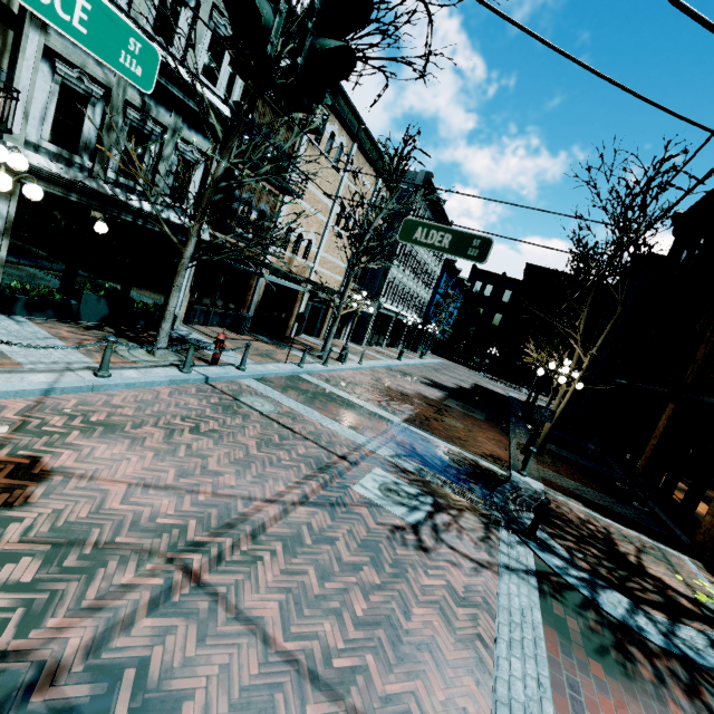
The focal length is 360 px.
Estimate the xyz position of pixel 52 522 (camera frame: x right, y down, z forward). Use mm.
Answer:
(-3168, 1727, 3721)

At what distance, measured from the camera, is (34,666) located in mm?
2553

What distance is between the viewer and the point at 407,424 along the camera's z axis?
11820mm

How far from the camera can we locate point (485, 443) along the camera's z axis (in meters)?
13.0

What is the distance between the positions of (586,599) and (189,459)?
6723 millimetres

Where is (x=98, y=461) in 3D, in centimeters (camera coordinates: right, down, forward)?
(-352, 142, 487)

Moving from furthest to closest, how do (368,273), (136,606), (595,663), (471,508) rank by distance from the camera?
(368,273) → (471,508) → (595,663) → (136,606)

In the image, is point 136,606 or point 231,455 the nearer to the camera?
point 136,606

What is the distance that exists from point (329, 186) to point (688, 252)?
19257 mm

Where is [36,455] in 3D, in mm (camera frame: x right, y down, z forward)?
(-4099, 1262, 4562)

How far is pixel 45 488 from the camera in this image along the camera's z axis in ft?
13.5

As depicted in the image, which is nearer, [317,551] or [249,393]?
[317,551]

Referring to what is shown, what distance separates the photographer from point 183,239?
476 inches

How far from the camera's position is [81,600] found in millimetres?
3090

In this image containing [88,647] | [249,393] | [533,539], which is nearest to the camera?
[88,647]

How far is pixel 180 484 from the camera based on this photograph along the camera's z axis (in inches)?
196

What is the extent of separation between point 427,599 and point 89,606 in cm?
363

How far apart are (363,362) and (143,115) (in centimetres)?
1419

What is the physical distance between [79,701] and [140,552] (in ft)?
4.48

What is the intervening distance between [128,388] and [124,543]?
4.33 meters

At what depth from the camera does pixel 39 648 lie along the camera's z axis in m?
2.66

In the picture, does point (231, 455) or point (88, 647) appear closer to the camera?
point (88, 647)

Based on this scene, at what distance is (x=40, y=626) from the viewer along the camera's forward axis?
2801 millimetres
